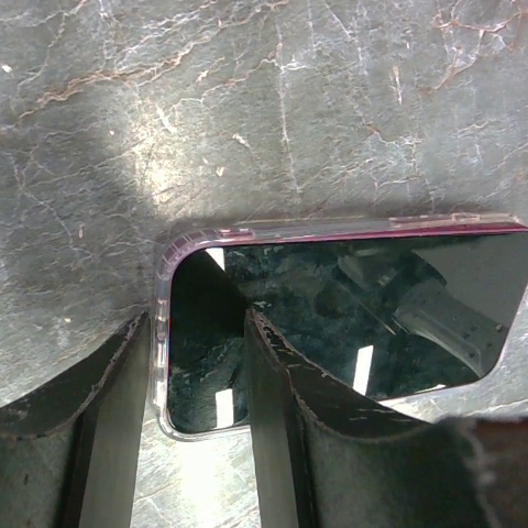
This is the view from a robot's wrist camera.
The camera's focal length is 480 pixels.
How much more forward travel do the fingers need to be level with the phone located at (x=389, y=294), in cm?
1.7 cm.
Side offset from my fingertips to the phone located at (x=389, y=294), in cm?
Right by 6.8 cm.
